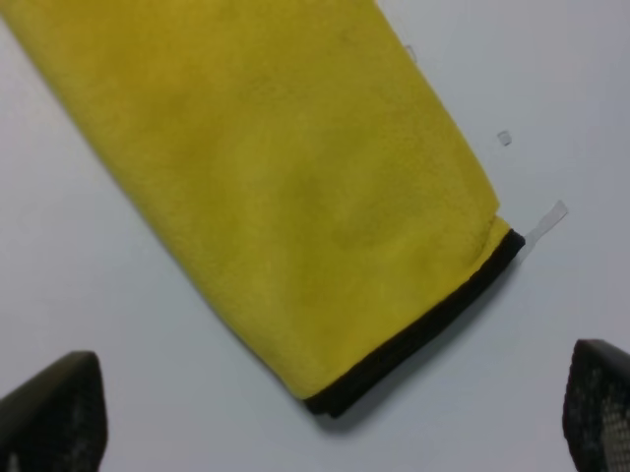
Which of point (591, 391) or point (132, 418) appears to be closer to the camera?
point (591, 391)

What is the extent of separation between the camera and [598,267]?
32.0 cm

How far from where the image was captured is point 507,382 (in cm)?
31.0

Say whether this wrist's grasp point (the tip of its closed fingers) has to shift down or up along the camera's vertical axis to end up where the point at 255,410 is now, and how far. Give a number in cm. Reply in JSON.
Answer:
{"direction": "down", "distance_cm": 5.5}

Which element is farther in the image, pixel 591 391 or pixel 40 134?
pixel 40 134

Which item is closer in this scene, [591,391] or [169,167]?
[591,391]

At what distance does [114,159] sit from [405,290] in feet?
0.491

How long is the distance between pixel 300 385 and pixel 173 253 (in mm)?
85

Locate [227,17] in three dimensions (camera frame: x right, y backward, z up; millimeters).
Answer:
(-44, -295, 107)

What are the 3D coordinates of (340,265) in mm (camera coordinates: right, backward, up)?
(11, -286, -14)

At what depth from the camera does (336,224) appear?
0.288 metres

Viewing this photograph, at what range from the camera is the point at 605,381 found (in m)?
0.111

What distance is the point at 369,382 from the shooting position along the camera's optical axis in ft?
0.915

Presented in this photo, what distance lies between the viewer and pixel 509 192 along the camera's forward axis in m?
0.317

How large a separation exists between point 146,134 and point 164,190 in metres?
0.028

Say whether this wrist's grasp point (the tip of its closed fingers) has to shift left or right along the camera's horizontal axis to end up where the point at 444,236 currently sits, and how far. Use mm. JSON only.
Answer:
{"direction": "right", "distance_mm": 59}

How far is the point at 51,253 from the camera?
0.940 ft

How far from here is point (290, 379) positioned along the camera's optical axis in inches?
10.73

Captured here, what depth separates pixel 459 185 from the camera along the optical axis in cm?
29.1

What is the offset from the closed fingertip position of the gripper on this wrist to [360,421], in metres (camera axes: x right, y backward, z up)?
(0.019, -0.179, -0.062)

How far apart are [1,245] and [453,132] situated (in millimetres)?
222

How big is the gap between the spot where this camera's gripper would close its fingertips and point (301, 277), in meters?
0.162

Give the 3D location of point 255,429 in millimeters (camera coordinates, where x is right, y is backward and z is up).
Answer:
(-30, -293, -94)

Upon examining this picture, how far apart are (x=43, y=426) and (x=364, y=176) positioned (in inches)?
8.43

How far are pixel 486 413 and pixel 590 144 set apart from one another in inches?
6.02
